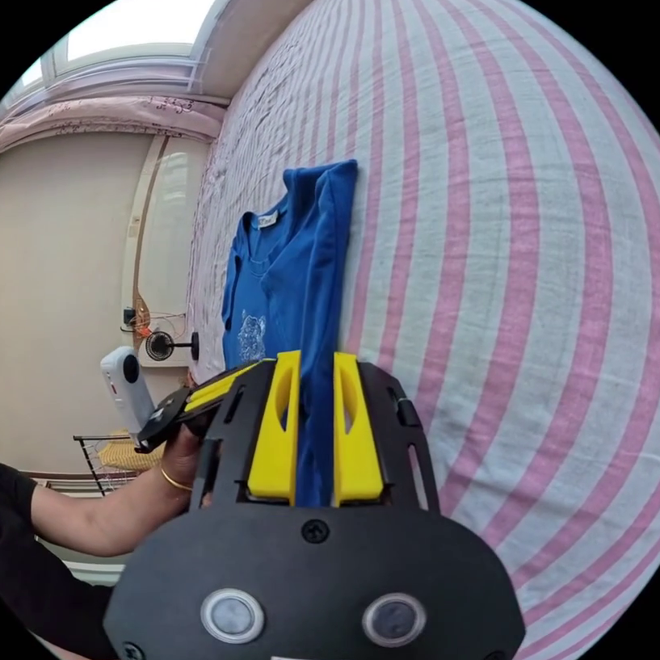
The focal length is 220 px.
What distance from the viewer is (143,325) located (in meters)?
1.49

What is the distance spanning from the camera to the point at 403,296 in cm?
15.2

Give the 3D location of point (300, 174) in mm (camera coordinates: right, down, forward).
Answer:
(-32, -181, 230)

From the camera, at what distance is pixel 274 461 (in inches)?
2.43

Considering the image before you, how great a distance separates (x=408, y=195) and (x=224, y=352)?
603 millimetres

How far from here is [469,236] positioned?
0.367 feet

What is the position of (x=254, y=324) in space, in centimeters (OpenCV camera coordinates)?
(-13.2, -1.2, 38.4)

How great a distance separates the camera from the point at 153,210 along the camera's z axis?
139.5cm

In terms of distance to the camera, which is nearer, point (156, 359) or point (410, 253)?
point (410, 253)

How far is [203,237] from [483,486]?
5.247ft

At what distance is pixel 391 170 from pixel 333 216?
0.07m

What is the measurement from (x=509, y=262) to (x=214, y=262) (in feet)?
3.29

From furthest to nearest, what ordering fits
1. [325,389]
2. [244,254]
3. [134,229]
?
[134,229], [244,254], [325,389]

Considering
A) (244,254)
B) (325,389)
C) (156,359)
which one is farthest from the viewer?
(156,359)

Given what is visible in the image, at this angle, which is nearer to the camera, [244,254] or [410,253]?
[410,253]

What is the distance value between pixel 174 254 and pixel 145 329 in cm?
67.4

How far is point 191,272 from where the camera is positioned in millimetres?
1572

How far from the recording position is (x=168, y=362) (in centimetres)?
165.9

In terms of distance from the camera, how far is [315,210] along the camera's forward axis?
237mm

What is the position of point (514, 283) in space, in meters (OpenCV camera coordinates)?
(0.093, -0.026, 0.092)

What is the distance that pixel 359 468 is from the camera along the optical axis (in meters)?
0.06

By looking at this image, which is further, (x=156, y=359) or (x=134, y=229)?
(x=134, y=229)

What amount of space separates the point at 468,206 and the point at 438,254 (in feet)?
0.12
